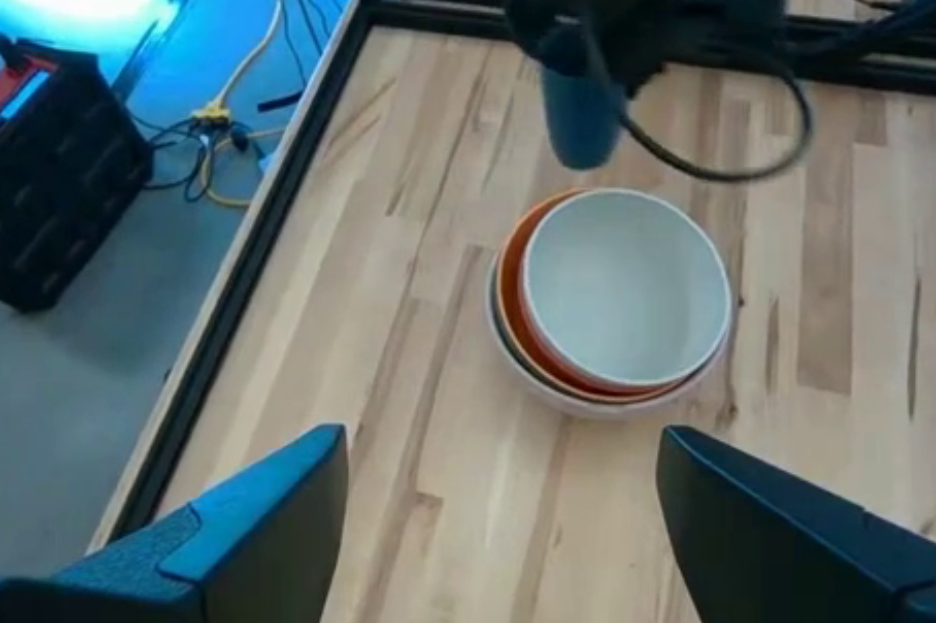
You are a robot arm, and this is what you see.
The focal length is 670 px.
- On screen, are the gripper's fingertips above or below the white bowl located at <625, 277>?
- below
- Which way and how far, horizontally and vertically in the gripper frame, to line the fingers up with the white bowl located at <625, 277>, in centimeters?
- 13.2 cm right / 6.8 cm down
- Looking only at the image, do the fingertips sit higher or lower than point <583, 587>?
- higher
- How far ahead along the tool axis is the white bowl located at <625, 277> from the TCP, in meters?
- approx. 0.399 m
